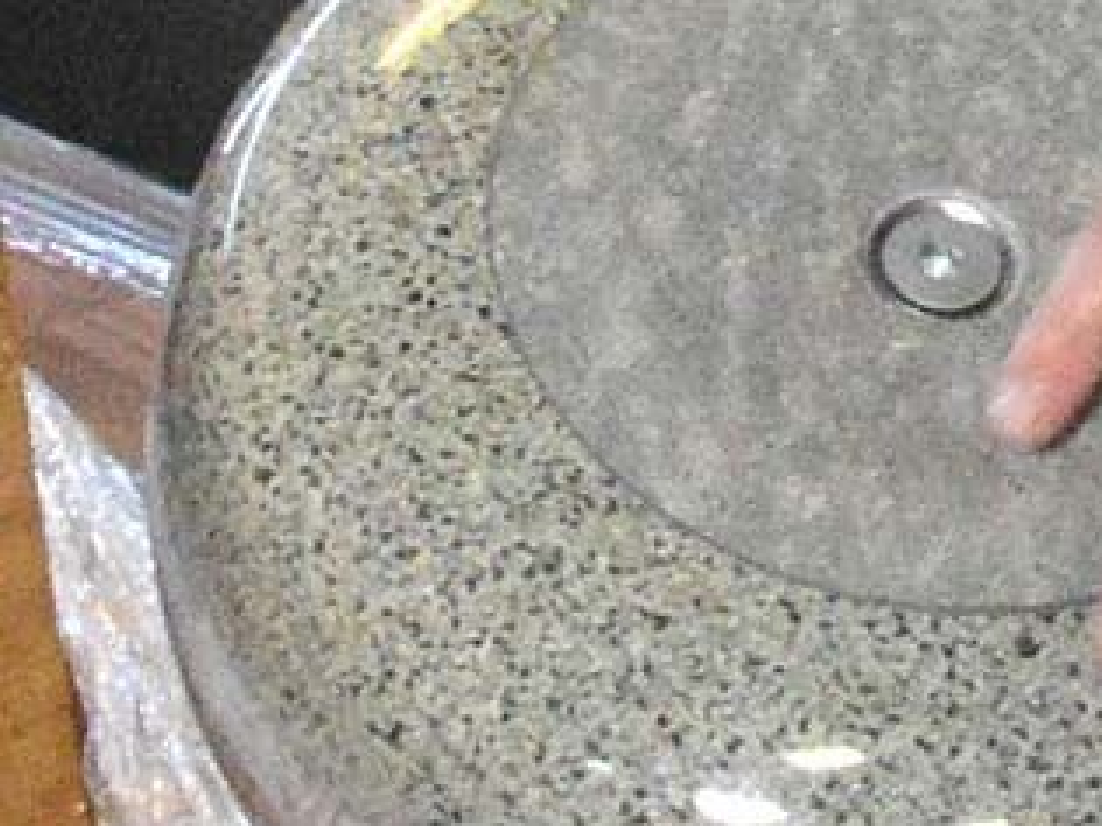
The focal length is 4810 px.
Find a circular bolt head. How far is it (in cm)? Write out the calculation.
Pixel: (942, 257)
Edges: (876, 239), (1009, 271)
Size in the image = sqrt((1009 - 876)**2 + (271 - 239)**2) = 137 px
Actual size ~ 2.7 cm
Distance from the camera = focal length * actual size / size in the image = 4810 * 2.7 / 137 = 94.8 cm
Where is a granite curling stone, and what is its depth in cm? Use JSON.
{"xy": [764, 498], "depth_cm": 92.5}
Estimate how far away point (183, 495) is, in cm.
97.1
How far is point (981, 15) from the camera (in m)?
0.971
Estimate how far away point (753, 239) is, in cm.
94.1
